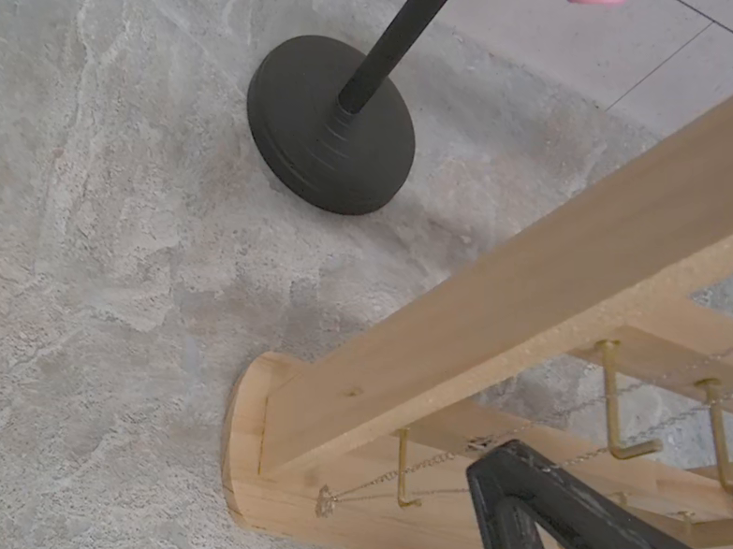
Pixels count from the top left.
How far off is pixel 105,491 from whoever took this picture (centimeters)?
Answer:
Approximately 25.4 cm
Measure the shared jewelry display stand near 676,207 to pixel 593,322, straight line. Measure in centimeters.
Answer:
Approximately 3.3 cm
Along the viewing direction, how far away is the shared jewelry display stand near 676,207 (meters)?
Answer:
Approximately 0.199 m
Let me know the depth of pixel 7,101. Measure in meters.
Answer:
Approximately 0.306 m
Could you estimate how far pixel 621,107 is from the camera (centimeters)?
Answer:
Approximately 63.4 cm
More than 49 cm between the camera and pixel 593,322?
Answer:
Nope
